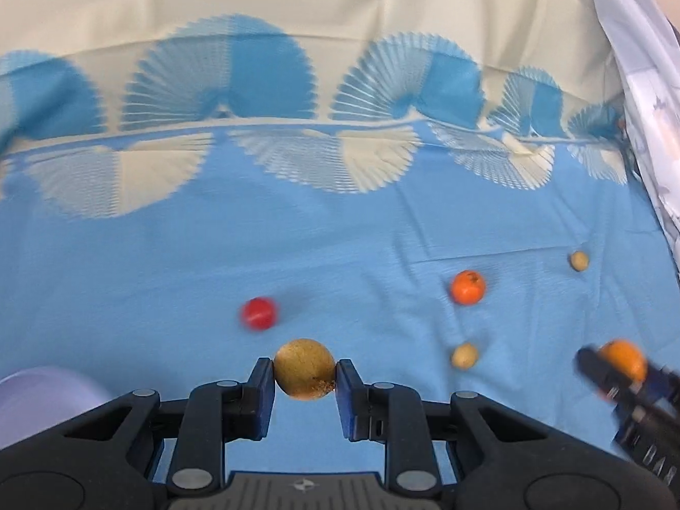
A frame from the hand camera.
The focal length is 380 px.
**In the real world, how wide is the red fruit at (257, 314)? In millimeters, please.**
The red fruit at (257, 314): about 35 mm.

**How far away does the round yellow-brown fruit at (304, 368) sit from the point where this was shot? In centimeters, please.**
I'd say 13.4 cm.

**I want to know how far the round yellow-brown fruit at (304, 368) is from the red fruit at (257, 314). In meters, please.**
Roughly 0.209 m in a straight line.

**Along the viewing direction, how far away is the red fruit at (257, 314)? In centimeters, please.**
Roughly 33.8 cm.

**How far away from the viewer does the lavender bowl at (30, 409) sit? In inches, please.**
The lavender bowl at (30, 409) sits about 10.2 in away.

